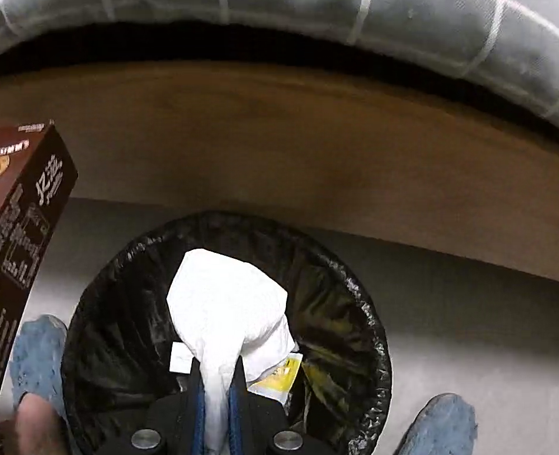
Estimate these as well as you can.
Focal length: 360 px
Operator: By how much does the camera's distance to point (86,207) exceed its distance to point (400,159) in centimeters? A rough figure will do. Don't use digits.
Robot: thirty-nine centimetres
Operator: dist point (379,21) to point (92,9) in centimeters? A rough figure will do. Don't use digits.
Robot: eleven centimetres
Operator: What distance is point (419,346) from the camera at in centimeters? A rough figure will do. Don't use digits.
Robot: fifty-three centimetres
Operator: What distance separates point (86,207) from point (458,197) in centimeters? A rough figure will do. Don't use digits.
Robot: sixty centimetres
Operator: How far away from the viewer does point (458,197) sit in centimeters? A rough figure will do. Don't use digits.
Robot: twenty-four centimetres
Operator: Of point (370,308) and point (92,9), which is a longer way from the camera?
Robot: point (370,308)
